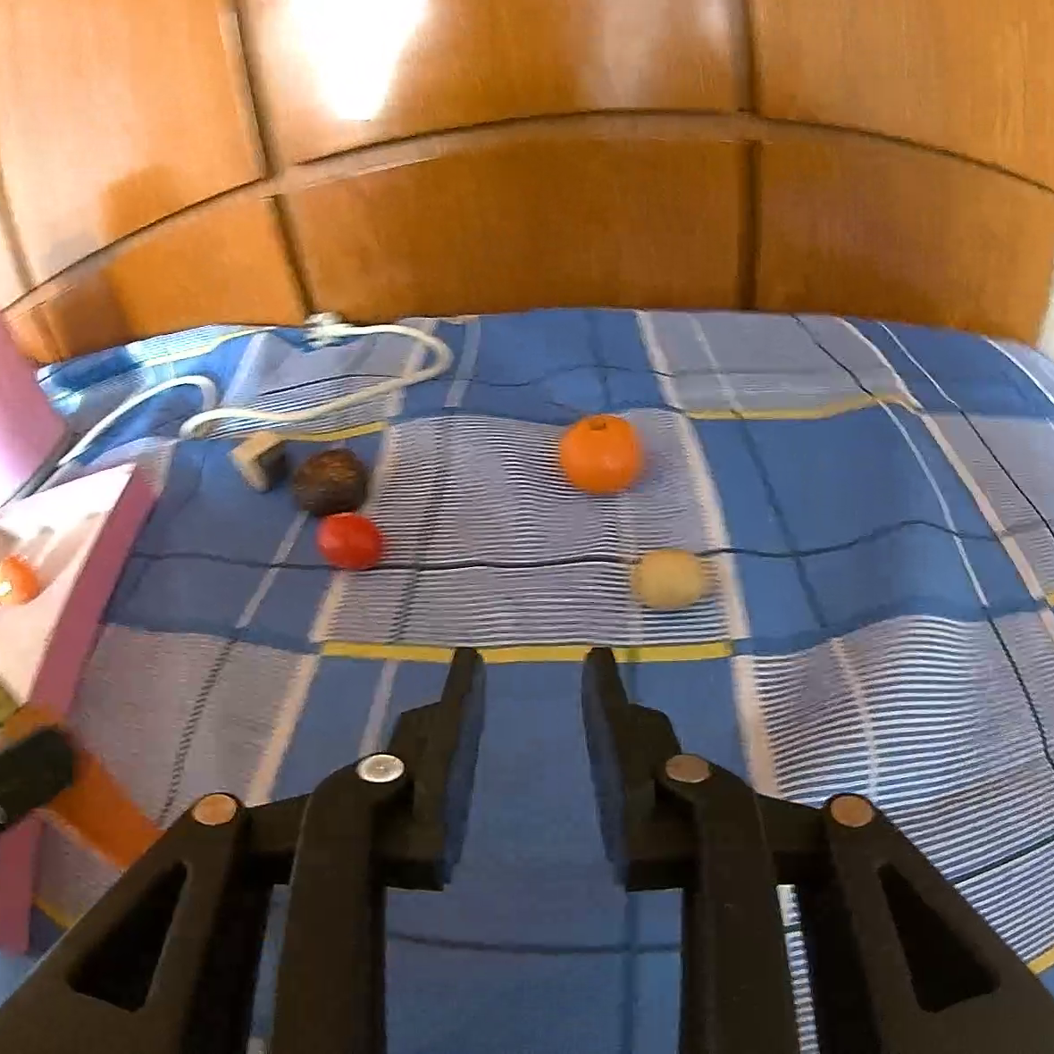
How wide does the hand have to open to take the pale round fruit at pixel (667, 579)? 23 millimetres
What's the as-the-crow-flies distance from the dark round fruit at pixel (330, 480) to the red tomato at pixel (350, 541)? 49 millimetres
